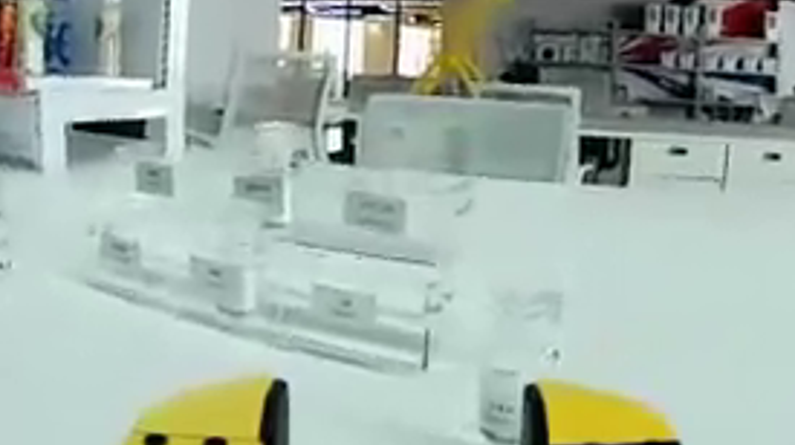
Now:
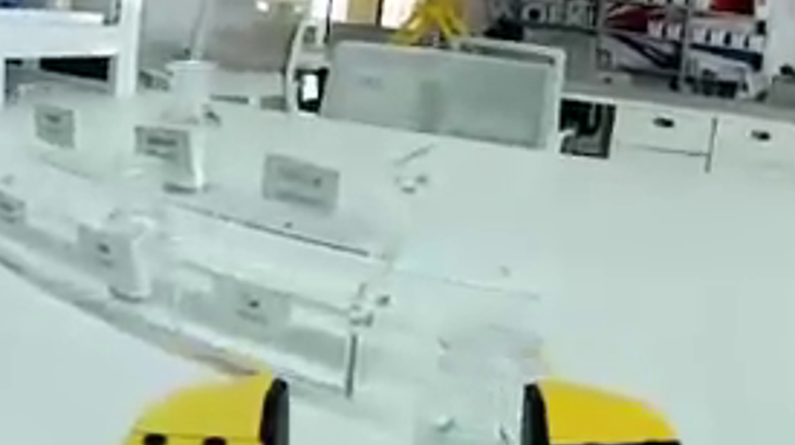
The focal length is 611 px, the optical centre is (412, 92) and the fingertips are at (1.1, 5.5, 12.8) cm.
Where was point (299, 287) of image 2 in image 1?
[381, 290]
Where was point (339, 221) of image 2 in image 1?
[408, 238]
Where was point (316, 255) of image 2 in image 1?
[392, 266]
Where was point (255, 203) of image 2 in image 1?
[340, 229]
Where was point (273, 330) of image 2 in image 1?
[362, 324]
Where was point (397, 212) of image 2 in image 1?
[453, 229]
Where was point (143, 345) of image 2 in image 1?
[257, 346]
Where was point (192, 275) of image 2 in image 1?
[292, 289]
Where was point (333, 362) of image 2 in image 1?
[412, 344]
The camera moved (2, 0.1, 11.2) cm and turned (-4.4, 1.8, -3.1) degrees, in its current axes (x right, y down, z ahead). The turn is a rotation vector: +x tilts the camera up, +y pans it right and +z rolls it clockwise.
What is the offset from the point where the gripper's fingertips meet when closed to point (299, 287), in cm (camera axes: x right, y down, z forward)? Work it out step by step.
Match in image 1: (381, 290)
Lens distortion: too large to triangulate
Estimated depth ≈ 32.0 cm
Right of the camera ≈ -6.2 cm
Down from the camera ≈ 10.7 cm
From the fingertips = (right, down, depth) − fingertips = (-6.2, 10.7, 32.0) − (1.1, 5.5, 12.8) = (-7.3, 5.2, 19.2) cm
Is that point where the fingertips would close? no
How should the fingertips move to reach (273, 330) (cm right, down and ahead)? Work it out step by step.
Match in image 1: (362, 324)
Lens distortion: too large to triangulate
Estimated depth ≈ 30.7 cm
Right of the camera ≈ -7.5 cm
Down from the camera ≈ 12.9 cm
From the fingertips = (right, down, depth) − fingertips = (-7.5, 12.9, 30.7) − (1.1, 5.5, 12.8) = (-8.6, 7.4, 17.9) cm
Is that point where the fingertips would close? no
